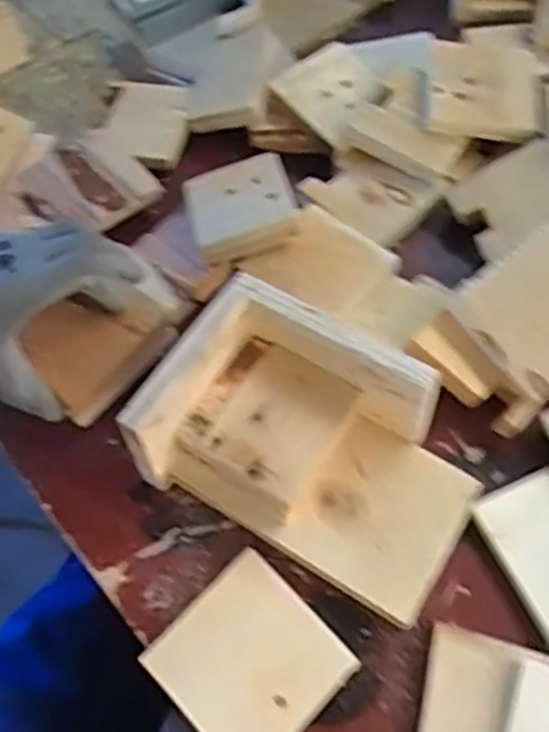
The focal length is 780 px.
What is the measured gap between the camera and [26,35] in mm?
710

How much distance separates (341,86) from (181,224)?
7.88 inches

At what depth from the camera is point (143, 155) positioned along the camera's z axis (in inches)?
25.86

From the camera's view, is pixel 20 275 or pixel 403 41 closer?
pixel 20 275

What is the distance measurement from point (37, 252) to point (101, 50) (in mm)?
335

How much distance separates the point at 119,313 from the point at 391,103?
29.2cm

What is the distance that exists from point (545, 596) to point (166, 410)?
25.2 centimetres

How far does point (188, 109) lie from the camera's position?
26.31 inches

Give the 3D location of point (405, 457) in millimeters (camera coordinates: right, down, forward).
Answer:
(85, 59, 516)

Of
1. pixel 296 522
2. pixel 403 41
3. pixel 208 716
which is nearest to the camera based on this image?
pixel 208 716

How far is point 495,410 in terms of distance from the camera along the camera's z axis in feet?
1.737

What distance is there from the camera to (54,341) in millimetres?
518

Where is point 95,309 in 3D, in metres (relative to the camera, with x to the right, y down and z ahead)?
(-0.123, -0.039, 0.527)

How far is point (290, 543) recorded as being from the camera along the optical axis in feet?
1.623

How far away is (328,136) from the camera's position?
62.2 centimetres

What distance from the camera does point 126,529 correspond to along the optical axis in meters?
0.515

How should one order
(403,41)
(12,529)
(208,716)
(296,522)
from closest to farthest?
1. (208,716)
2. (296,522)
3. (403,41)
4. (12,529)

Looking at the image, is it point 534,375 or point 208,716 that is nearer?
point 208,716

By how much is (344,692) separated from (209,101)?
1.556ft

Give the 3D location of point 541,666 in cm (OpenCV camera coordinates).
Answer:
(14.9, 16.7, 45.4)

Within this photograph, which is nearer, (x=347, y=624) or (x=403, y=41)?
(x=347, y=624)

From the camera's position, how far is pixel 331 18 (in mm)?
731

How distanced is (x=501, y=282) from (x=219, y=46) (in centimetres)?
37.5
